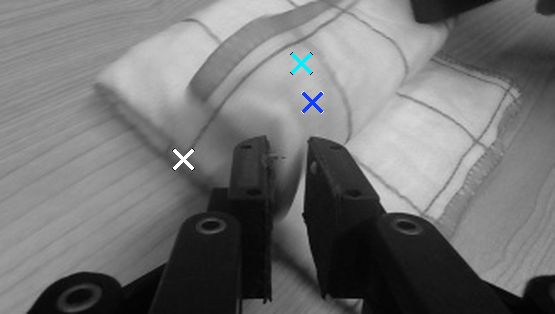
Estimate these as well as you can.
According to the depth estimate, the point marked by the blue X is 11.3 cm from the camera.
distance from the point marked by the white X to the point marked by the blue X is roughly 5.0 cm
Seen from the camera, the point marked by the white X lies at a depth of 12.8 cm.
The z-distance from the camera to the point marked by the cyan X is 12.1 cm.
